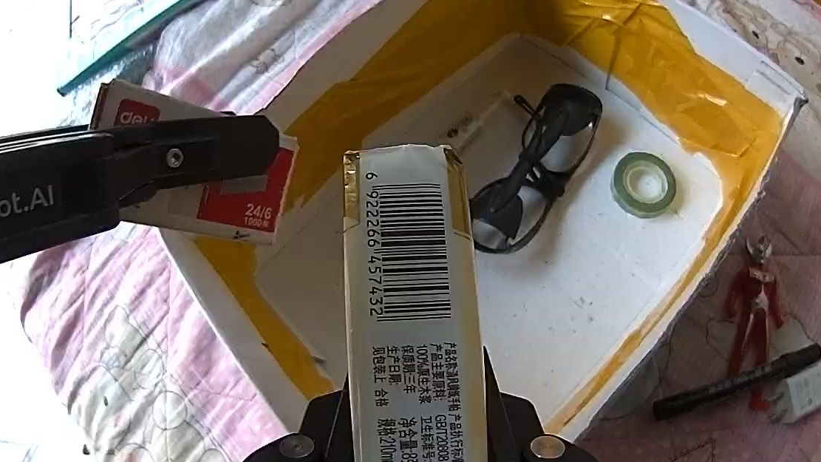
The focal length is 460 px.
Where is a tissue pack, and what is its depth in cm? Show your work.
Position in the image: (413, 314)
Endpoints: (347, 355), (483, 347)
Apparent size = √((483 − 347)² + (355 − 347)²) = 136 px
Physical size ≈ 2.4 cm
Depth = focal length × physical size ÷ apparent size = 460 × 2.4 ÷ 136 = 8.1 cm
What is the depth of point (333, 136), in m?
0.29
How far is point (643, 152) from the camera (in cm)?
29.6
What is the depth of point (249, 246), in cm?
30.4
